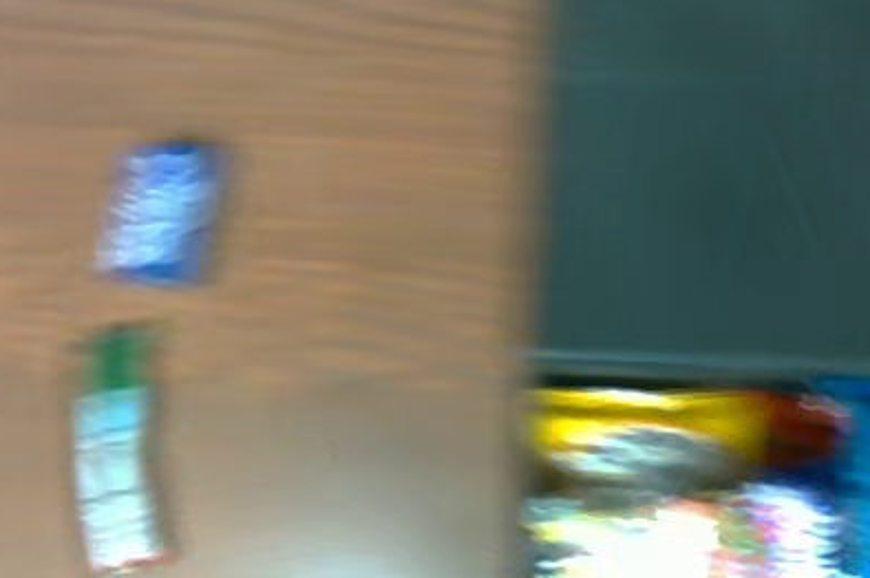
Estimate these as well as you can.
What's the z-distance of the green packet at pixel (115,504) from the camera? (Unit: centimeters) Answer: Close to 41.3 centimeters.
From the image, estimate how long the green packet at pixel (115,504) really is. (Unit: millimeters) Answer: 143 millimeters or so.
